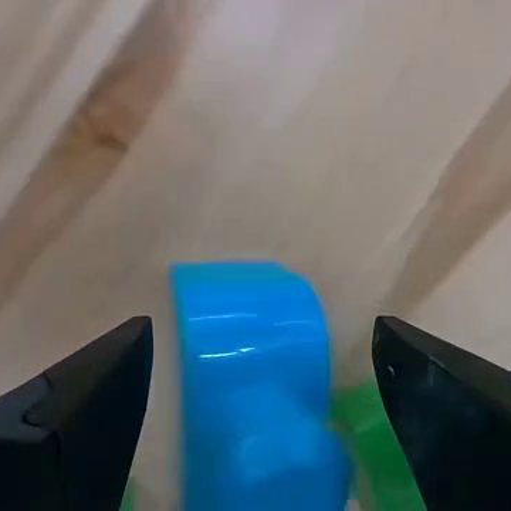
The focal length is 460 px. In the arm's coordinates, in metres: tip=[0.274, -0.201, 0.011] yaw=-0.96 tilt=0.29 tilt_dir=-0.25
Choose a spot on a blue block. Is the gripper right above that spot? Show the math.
Blue block: pixel (249, 372)
Spot straight below the gripper: (268, 339)
Gap right in the picture ≈ -0.007 m
Gap up in the picture ≈ -0.003 m
Picture right, in the arm's axes = (cos(yaw), sin(yaw)) = (cos(-0.96), sin(-0.96)) = (0.574, -0.819)
Picture up, in the arm's axes = (-sin(yaw), cos(yaw)) = (0.819, 0.574)
Move = gap right × picture right + gap up × picture up = -0.007 × (0.574, -0.819) + (-0.003) × (0.819, 0.574) = (-0.006, 0.004) m
Goal = tip + move = (0.274, -0.201) + (-0.006, 0.004) = (0.268, -0.197) m
Length of the move = √((-0.006)² + 0.004²) = 0.007 m
Lined up (within 0.02 m)? 0.007 < 0.02, so yes
